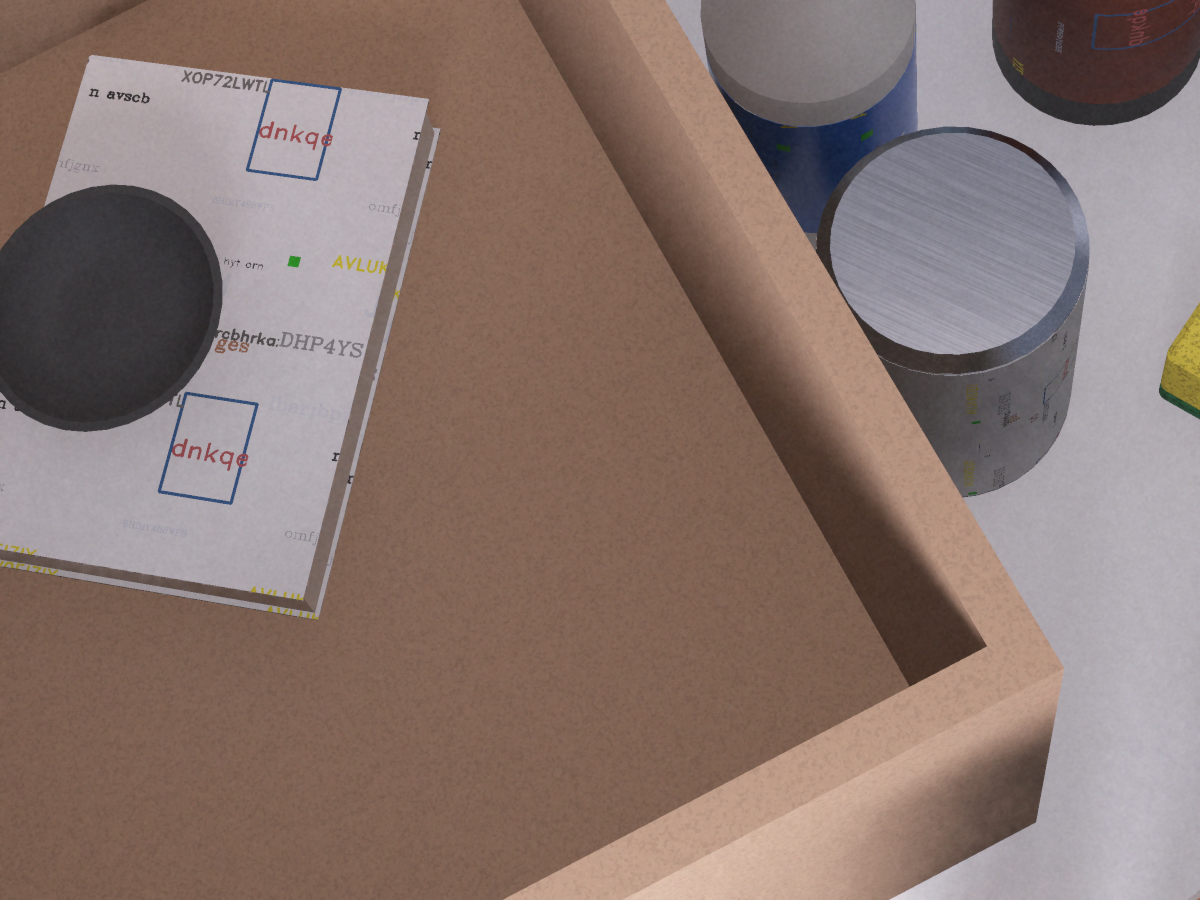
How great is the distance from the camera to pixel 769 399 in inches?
29.57

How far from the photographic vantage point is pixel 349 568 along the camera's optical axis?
80.1 centimetres

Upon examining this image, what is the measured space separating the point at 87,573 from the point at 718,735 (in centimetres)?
20.6

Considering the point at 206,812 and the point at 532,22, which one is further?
the point at 532,22

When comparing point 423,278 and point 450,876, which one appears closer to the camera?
point 450,876

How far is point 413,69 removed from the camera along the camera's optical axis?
0.860 metres

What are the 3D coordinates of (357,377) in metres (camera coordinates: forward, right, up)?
(0.799, -0.075, 0.022)

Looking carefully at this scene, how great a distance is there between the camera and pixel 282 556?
2.565ft

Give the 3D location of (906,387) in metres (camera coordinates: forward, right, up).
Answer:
(0.706, 0.084, 0.017)

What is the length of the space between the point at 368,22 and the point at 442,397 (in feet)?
0.459

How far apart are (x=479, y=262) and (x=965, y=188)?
19.0 centimetres

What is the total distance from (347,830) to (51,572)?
12.9 cm

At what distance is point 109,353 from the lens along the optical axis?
2.647 ft

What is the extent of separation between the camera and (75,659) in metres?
0.802

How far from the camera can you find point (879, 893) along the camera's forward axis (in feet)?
2.404

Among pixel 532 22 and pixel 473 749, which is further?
pixel 532 22

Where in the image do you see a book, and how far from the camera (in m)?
(276, 356), 0.805 m

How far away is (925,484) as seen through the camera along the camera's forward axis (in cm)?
61.3
